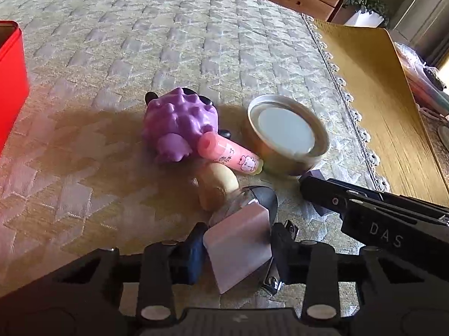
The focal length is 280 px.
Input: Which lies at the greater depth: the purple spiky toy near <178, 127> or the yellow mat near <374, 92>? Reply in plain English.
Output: The yellow mat is further.
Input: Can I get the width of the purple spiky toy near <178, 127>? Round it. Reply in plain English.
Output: Around 5 centimetres, I'd say.
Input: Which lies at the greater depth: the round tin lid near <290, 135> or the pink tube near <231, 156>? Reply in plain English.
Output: The round tin lid, I'd say.
